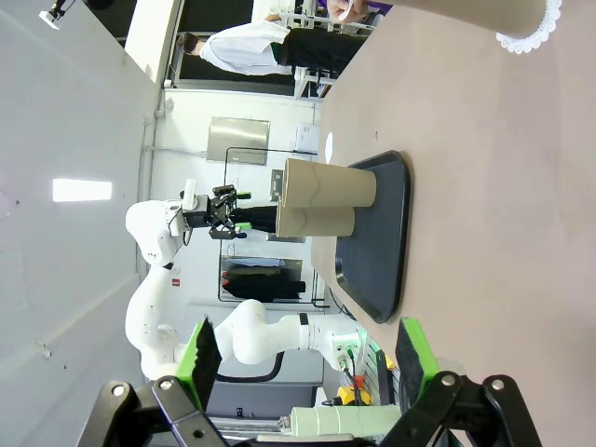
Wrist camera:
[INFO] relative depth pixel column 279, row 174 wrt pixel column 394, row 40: 3839 mm
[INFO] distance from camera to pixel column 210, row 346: 121 mm
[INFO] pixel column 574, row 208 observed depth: 180 mm
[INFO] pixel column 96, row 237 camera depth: 2841 mm
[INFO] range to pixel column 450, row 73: 339 mm
